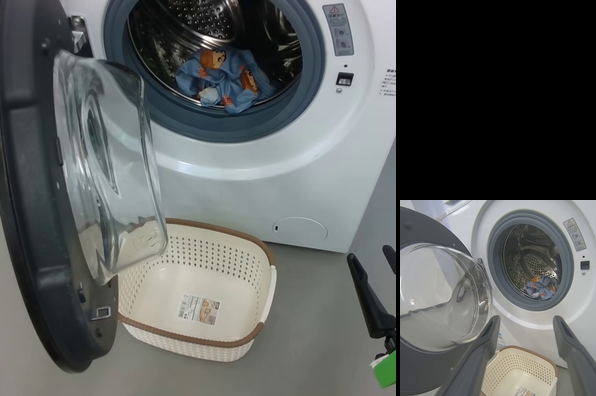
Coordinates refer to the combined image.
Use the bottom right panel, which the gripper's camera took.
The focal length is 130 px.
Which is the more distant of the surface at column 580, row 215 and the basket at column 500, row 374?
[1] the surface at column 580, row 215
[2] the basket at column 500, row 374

[2]

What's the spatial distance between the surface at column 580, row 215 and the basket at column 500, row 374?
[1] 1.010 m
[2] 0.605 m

[2]

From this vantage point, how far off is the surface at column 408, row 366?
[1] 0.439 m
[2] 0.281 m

[2]

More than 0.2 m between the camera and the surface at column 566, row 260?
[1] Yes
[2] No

[1]

